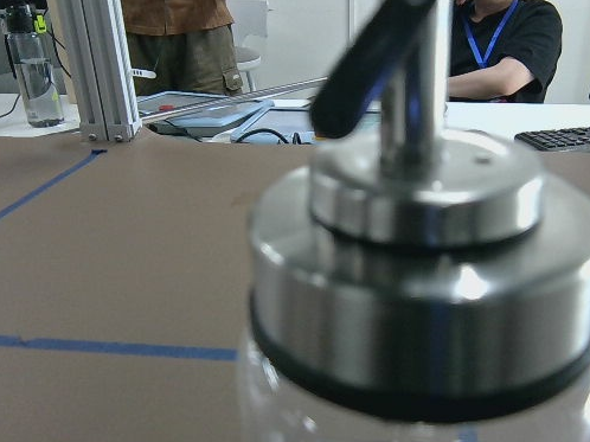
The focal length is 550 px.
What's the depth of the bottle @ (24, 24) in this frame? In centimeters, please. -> 105.4
